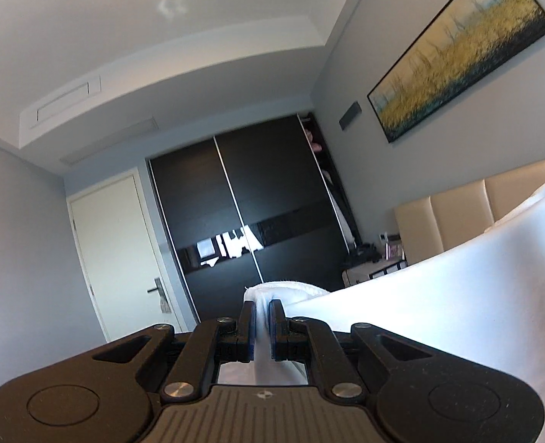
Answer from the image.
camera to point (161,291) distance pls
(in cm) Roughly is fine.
213
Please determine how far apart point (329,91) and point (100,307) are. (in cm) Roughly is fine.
261
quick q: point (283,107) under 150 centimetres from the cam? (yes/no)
No.
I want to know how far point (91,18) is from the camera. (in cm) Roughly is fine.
112
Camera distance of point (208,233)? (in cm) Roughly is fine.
231
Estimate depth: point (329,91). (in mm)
2174
